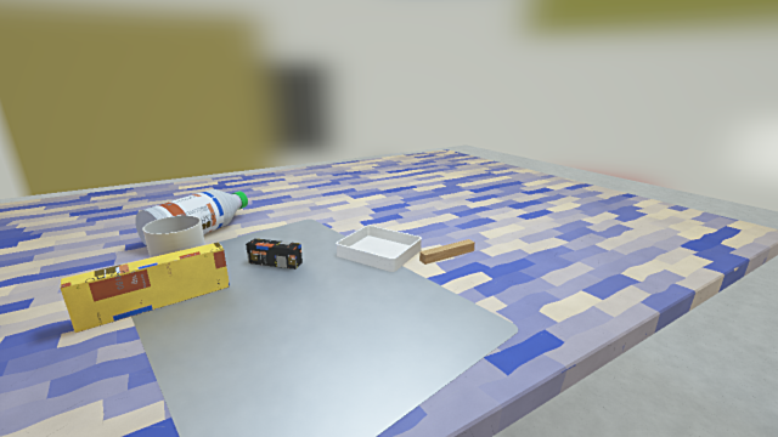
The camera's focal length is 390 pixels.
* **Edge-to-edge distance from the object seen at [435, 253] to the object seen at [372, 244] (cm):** 1.3 centimeters
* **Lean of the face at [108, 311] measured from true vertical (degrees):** 0 deg
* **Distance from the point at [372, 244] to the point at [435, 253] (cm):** 10.3 centimeters
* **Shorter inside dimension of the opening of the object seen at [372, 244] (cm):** 8.0 centimeters
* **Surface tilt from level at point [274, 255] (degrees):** 90 deg
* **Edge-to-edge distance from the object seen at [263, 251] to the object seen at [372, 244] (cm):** 4.9 centimeters
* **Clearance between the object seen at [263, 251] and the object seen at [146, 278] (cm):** 4.6 centimeters
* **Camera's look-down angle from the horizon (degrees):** 20 deg
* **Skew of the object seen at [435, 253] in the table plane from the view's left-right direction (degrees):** 30 deg
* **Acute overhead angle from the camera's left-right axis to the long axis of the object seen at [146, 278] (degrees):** 37 deg
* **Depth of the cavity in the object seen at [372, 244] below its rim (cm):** 1.7 centimeters
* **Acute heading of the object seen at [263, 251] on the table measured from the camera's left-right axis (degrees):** 14 deg
